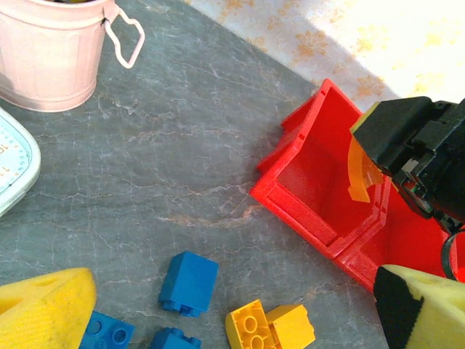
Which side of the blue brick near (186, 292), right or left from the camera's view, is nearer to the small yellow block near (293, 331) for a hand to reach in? right
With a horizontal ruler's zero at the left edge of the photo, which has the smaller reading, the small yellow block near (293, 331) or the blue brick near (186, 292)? the blue brick
